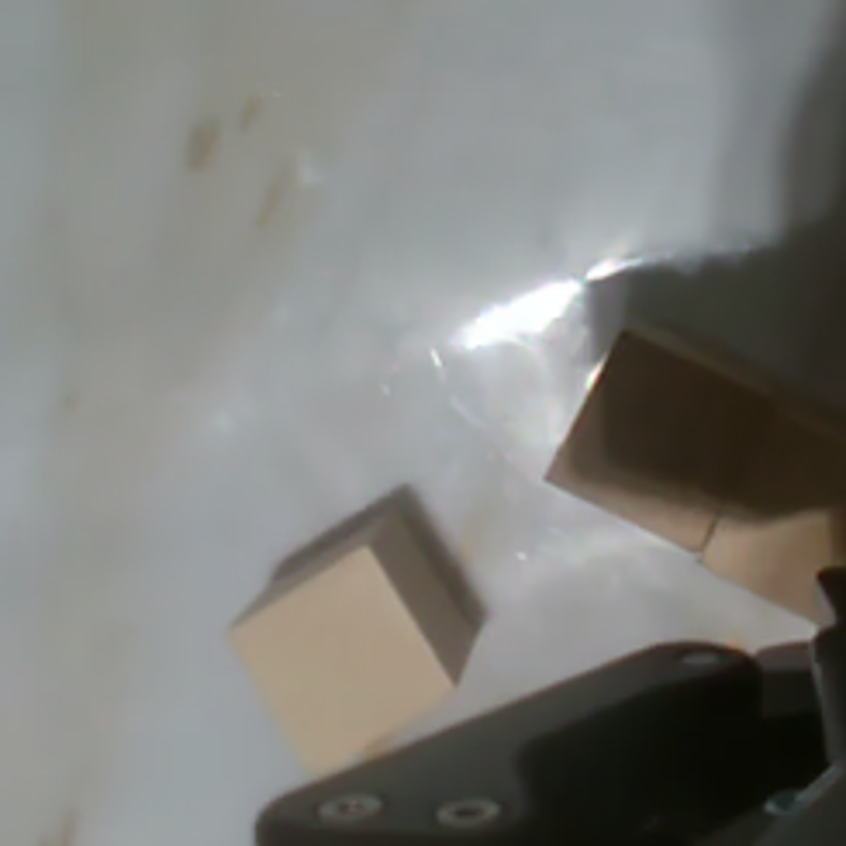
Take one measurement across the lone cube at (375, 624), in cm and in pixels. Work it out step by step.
Actual size ≈ 4.5 cm
Endpoints: (263, 695), (462, 571)
Size in the image = sqrt((462 - 263)^2 + (695 - 571)^2) = 234 px
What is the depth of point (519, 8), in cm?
28.9
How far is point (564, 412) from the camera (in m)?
0.294
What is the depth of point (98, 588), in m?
0.301
